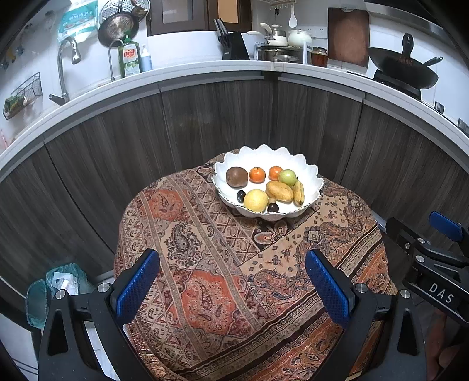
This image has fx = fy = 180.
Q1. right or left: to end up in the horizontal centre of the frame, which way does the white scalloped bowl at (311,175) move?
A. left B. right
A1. A

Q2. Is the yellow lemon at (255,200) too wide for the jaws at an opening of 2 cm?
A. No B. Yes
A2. B

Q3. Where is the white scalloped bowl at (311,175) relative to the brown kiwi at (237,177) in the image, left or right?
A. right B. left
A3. A

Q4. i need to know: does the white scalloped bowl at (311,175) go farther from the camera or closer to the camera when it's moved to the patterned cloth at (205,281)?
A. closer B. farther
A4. A

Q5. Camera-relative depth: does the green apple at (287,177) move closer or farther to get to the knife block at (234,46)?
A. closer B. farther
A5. B

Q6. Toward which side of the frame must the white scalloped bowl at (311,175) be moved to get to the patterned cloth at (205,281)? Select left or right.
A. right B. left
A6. B

